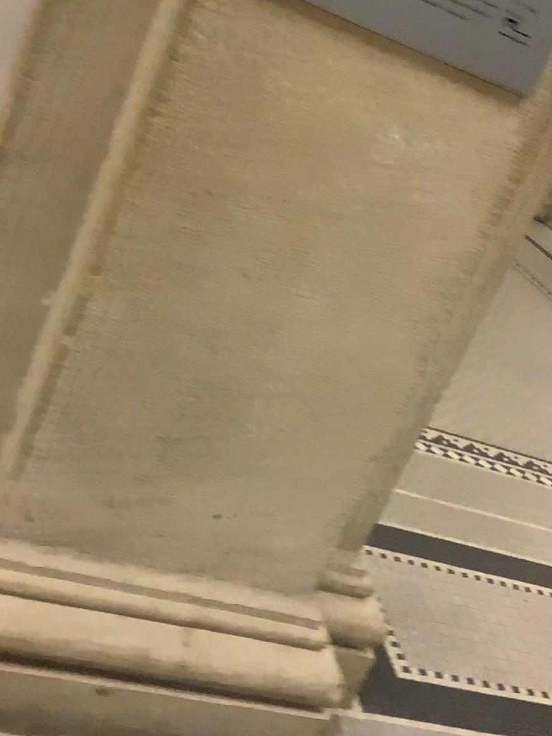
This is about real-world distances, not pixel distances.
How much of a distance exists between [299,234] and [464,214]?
25 cm

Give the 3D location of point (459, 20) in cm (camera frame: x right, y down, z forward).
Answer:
(24, -46, 135)

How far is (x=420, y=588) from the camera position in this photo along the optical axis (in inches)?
100

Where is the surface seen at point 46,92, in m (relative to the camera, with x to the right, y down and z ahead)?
(-0.33, -0.39, 1.48)

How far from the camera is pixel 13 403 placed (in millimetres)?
1612

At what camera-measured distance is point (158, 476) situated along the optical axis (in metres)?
1.60

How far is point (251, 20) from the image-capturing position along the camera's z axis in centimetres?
132

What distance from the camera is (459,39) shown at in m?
1.37

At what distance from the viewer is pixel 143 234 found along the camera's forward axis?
4.66 ft

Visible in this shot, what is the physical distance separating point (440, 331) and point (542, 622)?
130 centimetres

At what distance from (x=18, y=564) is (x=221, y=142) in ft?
2.33

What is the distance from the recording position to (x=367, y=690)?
2082 mm

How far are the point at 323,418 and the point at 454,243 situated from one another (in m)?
0.34

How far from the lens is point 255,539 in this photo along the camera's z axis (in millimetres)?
1690

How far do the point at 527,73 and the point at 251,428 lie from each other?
25.9 inches

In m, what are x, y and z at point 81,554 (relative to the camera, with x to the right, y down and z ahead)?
(-0.30, 0.29, 1.64)

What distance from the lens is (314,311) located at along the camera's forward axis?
1.52 meters
